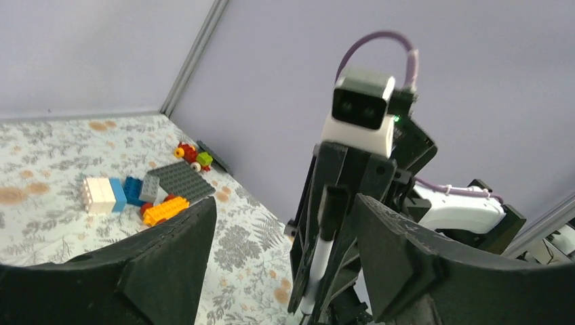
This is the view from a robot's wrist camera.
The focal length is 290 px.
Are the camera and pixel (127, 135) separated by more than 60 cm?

Yes.

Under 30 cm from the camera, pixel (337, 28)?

No.

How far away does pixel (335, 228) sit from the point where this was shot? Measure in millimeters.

Around 167 mm.

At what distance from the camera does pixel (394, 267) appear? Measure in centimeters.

Looks like 8.9 cm.

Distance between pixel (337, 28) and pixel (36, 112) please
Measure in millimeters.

I get 742 mm.

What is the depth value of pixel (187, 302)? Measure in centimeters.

Around 10.6 cm.

